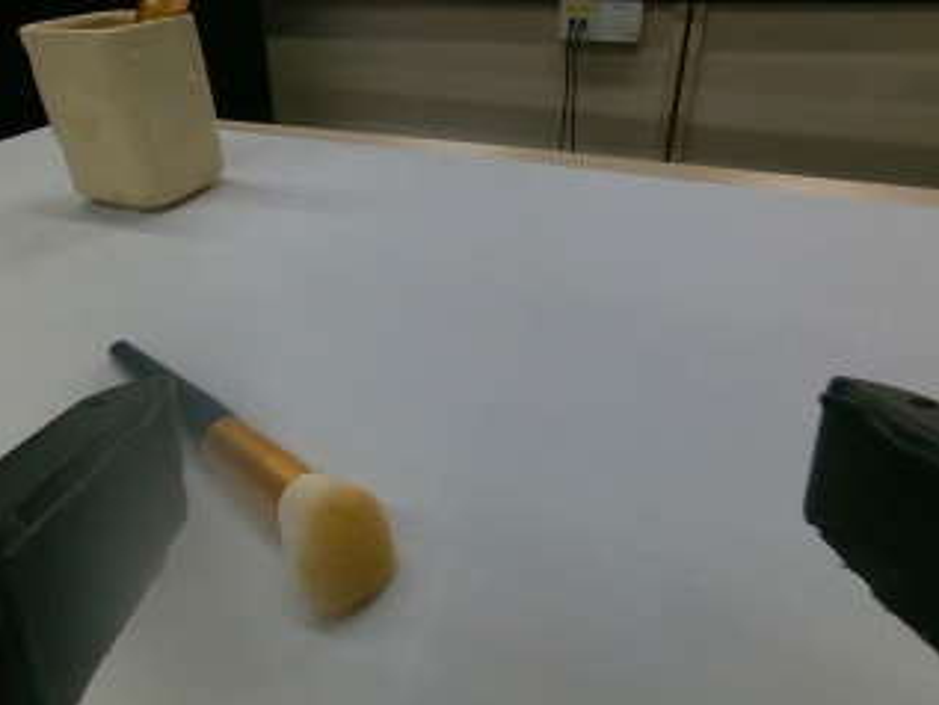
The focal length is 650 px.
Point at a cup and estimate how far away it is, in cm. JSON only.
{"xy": [125, 102], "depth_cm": 37.2}
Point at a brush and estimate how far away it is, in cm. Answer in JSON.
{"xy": [265, 481], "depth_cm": 18.6}
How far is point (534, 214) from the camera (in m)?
0.38
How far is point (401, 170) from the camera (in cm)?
45.9
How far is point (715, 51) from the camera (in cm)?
129.5
